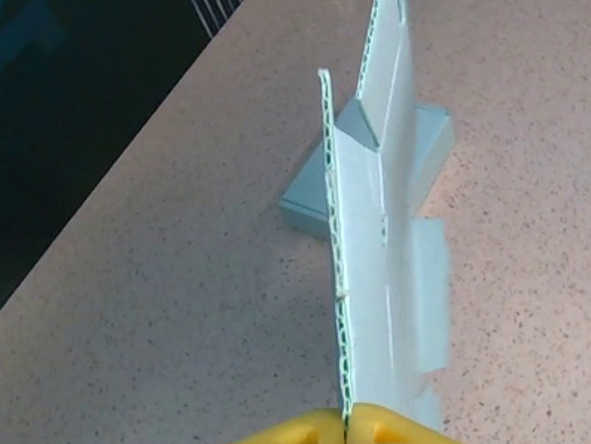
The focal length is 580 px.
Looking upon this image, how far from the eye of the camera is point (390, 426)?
8.1 cm

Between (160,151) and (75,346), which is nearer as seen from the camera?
(75,346)

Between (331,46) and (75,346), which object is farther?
(331,46)

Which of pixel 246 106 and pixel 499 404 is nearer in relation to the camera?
pixel 499 404

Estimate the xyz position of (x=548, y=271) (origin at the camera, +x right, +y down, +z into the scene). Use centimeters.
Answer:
(21.0, 4.1, 46.7)

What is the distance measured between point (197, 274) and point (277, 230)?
88 mm

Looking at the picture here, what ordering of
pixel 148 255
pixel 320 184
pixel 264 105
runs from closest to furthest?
1. pixel 320 184
2. pixel 148 255
3. pixel 264 105

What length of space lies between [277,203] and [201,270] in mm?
99

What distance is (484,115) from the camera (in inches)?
22.62

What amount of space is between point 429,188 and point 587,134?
0.519 ft

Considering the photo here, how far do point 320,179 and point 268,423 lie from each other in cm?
21.6

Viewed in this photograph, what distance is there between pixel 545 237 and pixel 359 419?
451mm

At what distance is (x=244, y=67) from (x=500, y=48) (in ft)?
0.986

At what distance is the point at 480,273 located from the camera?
1.587ft

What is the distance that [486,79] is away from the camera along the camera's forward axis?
1.970 feet

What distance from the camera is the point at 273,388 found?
47.9cm

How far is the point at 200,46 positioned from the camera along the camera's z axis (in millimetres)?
747

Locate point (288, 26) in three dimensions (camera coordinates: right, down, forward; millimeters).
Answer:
(-9, -248, 738)

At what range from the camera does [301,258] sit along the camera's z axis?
54.0 centimetres

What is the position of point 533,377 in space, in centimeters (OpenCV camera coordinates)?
(18.1, 11.8, 42.5)

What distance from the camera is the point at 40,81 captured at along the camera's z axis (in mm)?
578

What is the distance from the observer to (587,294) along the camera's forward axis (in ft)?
1.469

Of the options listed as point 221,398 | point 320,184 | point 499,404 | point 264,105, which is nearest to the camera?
point 499,404
